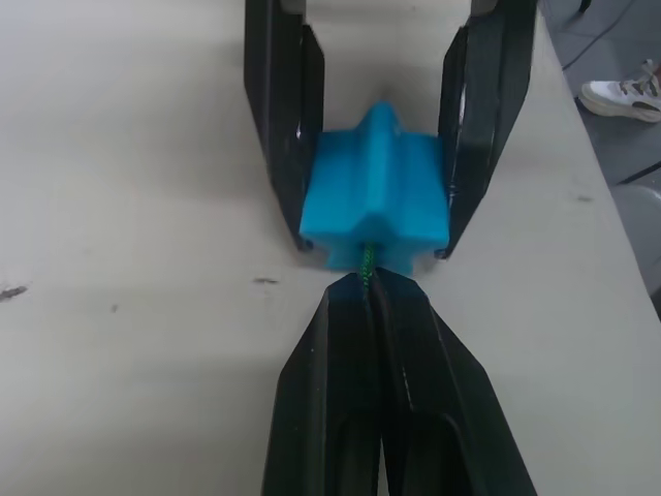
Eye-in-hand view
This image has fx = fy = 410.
(1) farther from camera: the surface at (231,250) or the surface at (516,50)?
Solution: the surface at (231,250)
(2) I want to know how far the surface at (470,155) is from the camera. Use cm.
Solution: about 8 centimetres
(3) I want to know how far the surface at (66,256) is from the camera. Use cm.
Solution: about 10 centimetres
(4) Estimate the true distance between the surface at (516,50) and the surface at (342,218). Use cm.
Solution: about 5 centimetres
(5) The surface at (521,466) is less than 3 centimetres from camera, true? (Y/N)
Solution: N
(6) So how far away from us is the surface at (342,218) in this picture, in cm?
Solution: about 8 centimetres
(7) Need depth of the surface at (87,481) from the camera. Use cm.
Solution: about 7 centimetres
